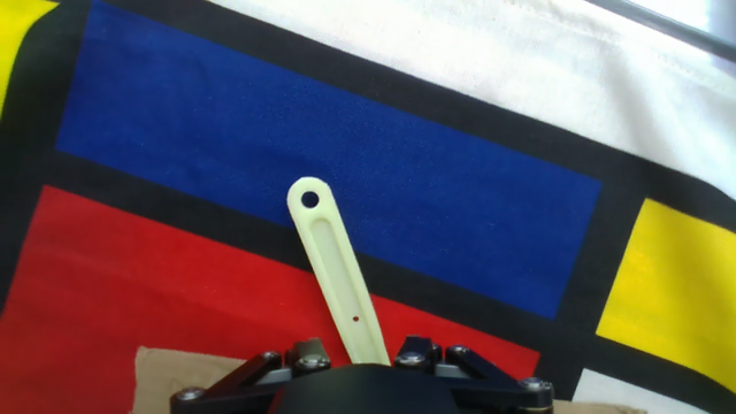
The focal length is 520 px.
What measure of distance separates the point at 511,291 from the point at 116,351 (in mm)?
225

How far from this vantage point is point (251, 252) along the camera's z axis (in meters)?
0.292

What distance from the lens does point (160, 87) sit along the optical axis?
285 millimetres

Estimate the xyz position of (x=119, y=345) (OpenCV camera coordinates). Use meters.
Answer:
(-0.141, 0.080, 0.291)

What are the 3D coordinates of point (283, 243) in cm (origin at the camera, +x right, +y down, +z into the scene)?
(-5.0, 2.3, 29.2)

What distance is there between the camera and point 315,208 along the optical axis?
10.86 inches

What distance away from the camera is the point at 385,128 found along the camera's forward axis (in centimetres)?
29.1

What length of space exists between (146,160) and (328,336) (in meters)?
0.141

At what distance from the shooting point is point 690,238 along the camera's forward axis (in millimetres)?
297

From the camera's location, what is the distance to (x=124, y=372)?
29.2 centimetres

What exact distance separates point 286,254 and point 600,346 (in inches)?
7.40

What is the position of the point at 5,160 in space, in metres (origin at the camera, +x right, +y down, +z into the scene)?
(-0.199, -0.023, 0.284)

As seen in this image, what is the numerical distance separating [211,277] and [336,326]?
0.075 m

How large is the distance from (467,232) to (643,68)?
0.134m

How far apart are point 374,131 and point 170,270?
138 millimetres

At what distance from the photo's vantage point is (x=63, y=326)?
29.0 cm

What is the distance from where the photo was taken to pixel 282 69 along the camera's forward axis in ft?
0.941

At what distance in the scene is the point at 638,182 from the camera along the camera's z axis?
0.296 metres
